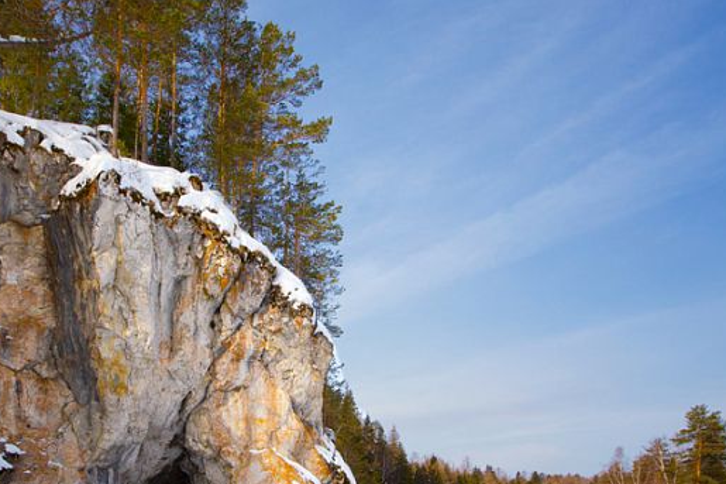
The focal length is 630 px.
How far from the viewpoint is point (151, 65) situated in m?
21.2

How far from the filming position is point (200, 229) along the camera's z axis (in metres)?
16.5

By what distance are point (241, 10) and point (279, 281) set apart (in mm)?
11239

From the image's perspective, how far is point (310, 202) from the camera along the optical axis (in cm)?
2486

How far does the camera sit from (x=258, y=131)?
76.6 ft

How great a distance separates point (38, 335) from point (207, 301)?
13.4ft

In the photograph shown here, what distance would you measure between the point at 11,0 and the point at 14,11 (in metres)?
0.28

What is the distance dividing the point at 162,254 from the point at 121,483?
6.04m

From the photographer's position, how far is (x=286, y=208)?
2468 cm

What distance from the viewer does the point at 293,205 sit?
24.7 metres

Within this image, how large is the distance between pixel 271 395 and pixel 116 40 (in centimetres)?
1060

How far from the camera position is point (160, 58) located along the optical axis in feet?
60.5

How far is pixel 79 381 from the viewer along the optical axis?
15142 mm

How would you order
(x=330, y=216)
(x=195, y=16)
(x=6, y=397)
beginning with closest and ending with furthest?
(x=6, y=397) → (x=195, y=16) → (x=330, y=216)

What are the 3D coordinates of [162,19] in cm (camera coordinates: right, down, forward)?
(-554, -613, 1694)

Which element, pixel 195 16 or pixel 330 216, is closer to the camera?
pixel 195 16

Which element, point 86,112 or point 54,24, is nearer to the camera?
point 54,24

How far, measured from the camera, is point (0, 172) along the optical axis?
47.5ft

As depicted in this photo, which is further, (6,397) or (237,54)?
(237,54)

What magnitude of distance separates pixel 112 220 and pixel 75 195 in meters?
1.05

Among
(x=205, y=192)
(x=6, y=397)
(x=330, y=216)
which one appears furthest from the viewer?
(x=330, y=216)

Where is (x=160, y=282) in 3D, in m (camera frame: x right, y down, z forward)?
(-5.16, 1.02, 15.72)

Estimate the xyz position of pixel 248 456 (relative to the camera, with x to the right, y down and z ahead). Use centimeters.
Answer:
(-306, 565, 1666)
